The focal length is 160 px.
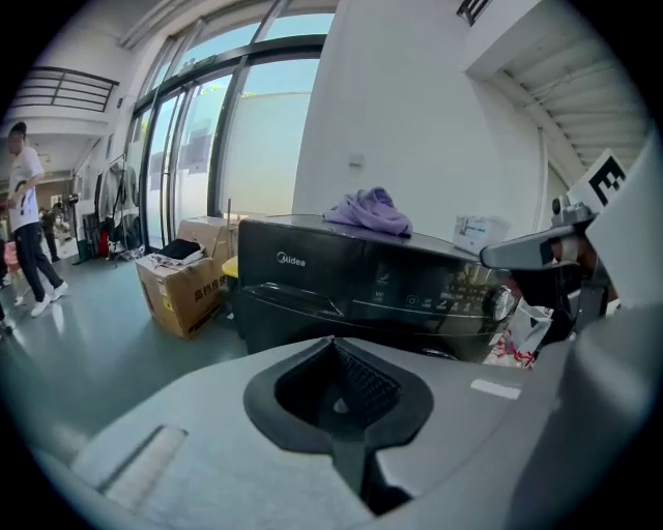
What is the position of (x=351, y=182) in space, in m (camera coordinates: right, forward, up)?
(0.141, 0.928, 0.506)

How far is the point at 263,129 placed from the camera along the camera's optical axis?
109.9 centimetres

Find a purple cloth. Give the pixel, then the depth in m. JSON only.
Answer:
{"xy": [367, 213], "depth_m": 0.338}

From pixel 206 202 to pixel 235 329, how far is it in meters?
1.31

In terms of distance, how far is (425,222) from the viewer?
973 millimetres

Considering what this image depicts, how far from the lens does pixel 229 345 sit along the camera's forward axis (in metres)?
0.87

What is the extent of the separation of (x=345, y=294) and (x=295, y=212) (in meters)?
0.89

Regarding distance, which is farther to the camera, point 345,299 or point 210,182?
point 210,182

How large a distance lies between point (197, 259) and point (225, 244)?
222 mm

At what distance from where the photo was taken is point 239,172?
1.24m

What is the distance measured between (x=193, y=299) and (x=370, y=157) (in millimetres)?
1464

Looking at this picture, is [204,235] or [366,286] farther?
[204,235]

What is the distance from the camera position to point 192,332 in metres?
0.80

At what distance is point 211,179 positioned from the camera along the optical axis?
122.9 cm

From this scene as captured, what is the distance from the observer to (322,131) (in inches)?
32.60

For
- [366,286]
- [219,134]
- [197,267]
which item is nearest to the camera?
[366,286]

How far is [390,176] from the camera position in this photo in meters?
0.90

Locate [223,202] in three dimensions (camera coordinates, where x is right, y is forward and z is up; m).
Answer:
(-1.065, 1.335, 0.598)
